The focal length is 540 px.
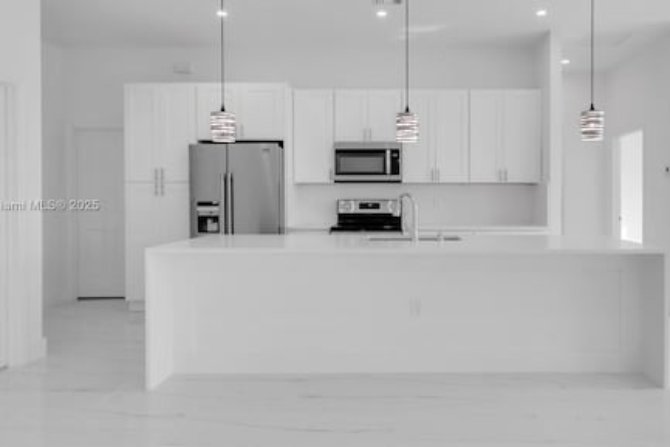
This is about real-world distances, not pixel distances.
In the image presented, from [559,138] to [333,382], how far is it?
3468 millimetres

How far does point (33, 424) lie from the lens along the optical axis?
2.95m

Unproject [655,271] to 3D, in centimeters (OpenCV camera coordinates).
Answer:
(197, 30, 312)

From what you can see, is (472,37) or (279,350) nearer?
(279,350)

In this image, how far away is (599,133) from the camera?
3.42 m

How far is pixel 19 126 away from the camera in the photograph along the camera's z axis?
13.1 ft

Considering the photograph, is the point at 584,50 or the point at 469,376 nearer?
the point at 469,376

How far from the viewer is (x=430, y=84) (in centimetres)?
587

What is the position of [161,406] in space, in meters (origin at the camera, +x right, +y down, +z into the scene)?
(-0.93, 1.00, 3.12)

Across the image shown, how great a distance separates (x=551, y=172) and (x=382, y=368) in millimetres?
2916

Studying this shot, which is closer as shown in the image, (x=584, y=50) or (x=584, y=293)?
(x=584, y=293)

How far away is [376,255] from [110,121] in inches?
162

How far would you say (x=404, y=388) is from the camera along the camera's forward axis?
322 centimetres

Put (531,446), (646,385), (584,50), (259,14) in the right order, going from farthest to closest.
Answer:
1. (584,50)
2. (259,14)
3. (646,385)
4. (531,446)

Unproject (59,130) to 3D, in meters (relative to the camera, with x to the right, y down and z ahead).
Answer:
(-2.96, -1.02, 6.21)

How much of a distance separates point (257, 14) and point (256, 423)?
142 inches

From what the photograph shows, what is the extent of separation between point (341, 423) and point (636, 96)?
5.40 meters

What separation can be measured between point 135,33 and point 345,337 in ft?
12.9

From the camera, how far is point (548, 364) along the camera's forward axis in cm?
342

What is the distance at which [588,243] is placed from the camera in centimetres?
332

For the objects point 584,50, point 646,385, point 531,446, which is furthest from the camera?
point 584,50

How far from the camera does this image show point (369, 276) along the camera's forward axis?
3537 mm

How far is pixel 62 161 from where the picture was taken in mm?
6263
